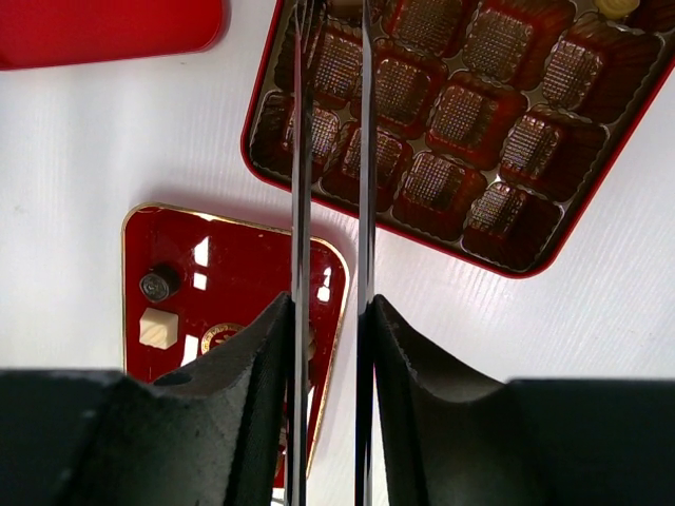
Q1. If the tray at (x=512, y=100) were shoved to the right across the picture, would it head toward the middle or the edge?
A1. The edge

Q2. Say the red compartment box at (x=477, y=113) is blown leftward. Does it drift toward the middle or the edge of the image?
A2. The middle

